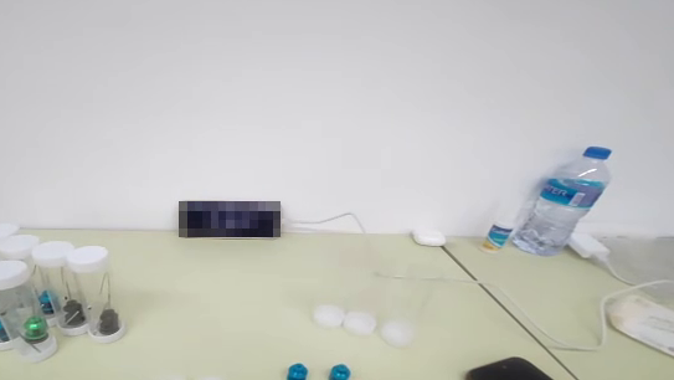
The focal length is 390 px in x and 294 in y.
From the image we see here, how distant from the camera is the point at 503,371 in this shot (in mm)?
398

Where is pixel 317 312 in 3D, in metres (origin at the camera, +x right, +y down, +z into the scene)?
(-0.023, 0.191, 0.445)

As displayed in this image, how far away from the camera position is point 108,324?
35.7 centimetres

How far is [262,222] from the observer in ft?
2.02

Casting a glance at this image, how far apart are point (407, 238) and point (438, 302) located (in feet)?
0.65

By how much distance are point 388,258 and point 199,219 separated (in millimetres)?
306

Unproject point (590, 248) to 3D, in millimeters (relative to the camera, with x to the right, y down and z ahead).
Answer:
(401, 131, 698)

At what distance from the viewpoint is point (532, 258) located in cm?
68.9

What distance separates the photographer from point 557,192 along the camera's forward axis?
0.67 meters

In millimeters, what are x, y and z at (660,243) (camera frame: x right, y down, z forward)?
(569, 134, 797)

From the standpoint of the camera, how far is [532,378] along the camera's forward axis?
0.39 m

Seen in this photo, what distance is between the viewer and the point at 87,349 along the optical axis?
338 mm

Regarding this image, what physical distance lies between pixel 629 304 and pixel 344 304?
37.2 cm

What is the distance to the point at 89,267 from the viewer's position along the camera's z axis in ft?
0.99

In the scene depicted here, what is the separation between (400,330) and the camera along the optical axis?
0.44 metres
